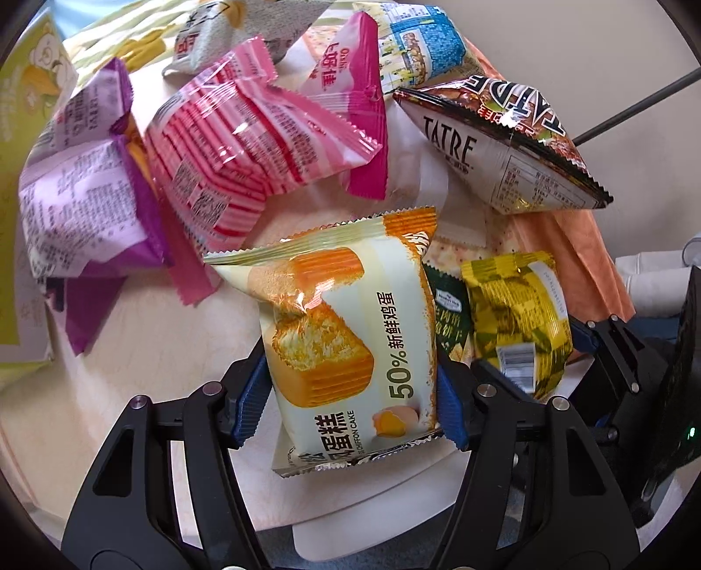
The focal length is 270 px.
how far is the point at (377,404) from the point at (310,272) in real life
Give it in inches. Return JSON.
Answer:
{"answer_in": 2.1}
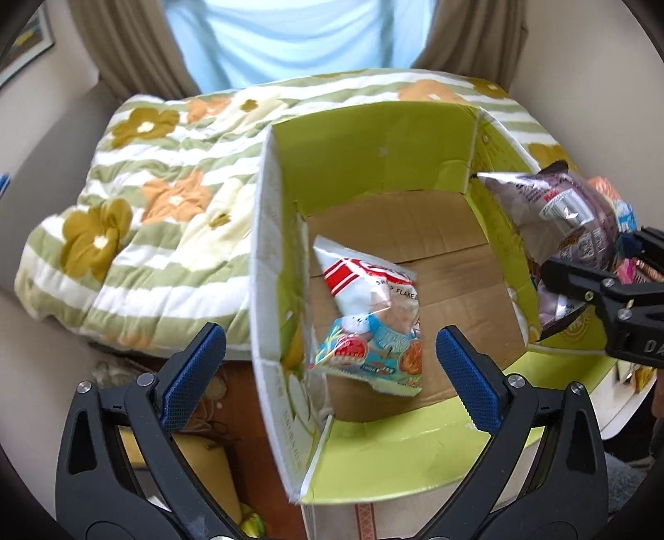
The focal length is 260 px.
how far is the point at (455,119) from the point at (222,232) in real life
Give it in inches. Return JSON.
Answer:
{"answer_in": 21.4}
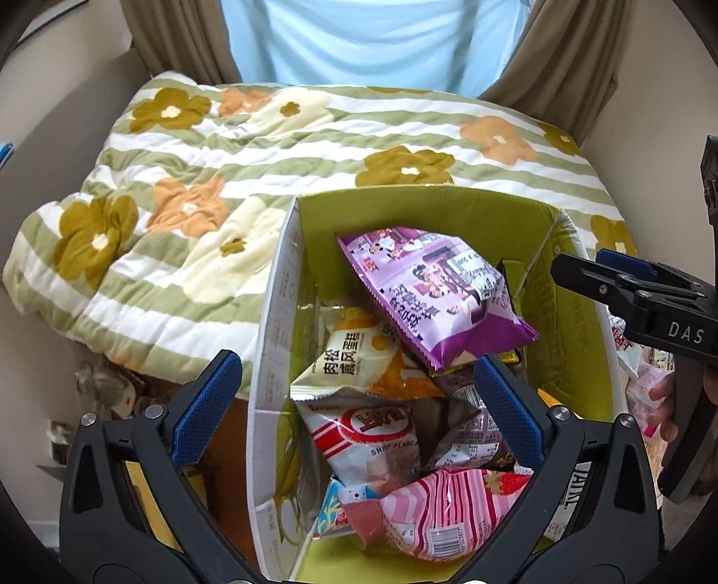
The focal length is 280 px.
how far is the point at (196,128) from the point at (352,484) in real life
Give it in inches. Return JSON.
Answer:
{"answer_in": 39.6}
